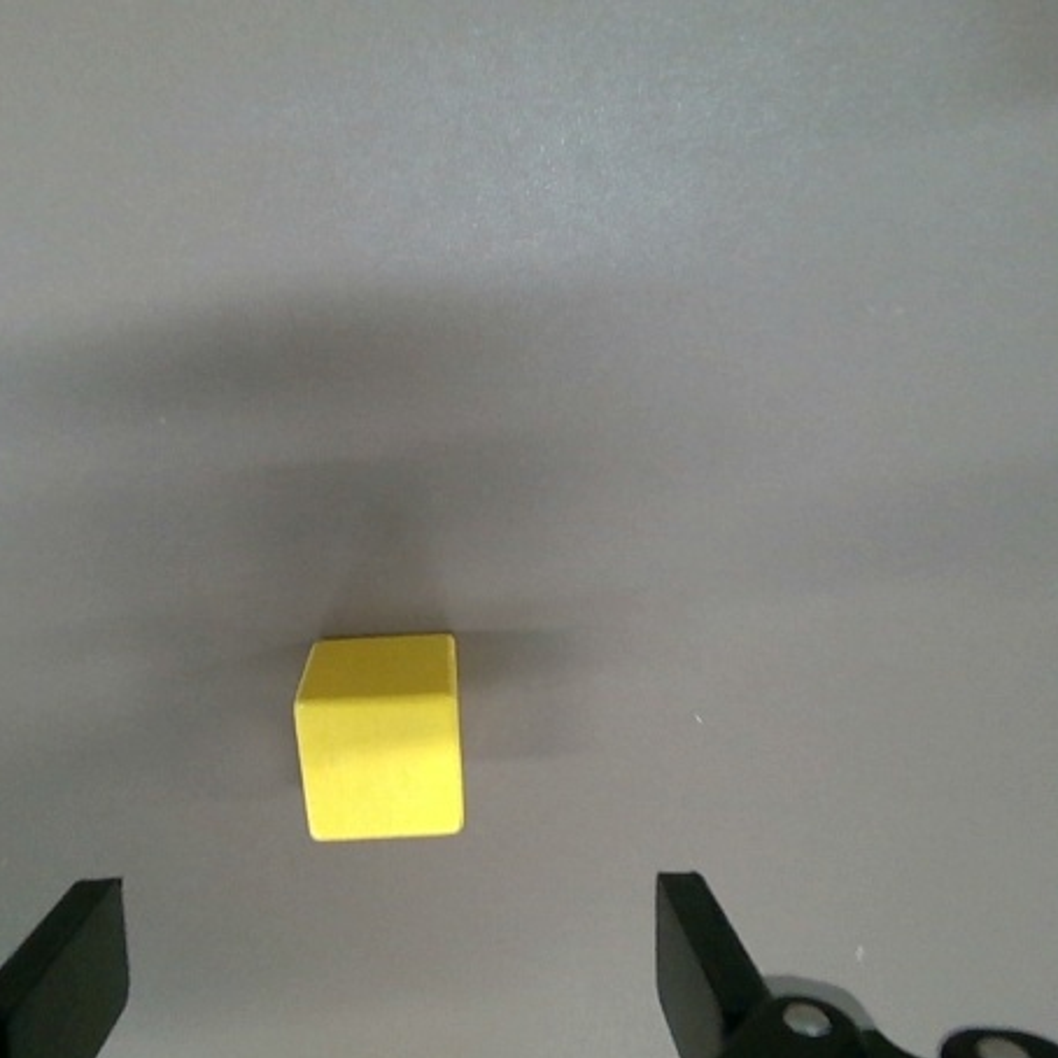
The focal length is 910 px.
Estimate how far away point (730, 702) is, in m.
0.327
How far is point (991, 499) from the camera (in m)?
0.303
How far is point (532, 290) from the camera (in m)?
0.281
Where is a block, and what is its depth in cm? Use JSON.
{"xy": [378, 735], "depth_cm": 27.8}
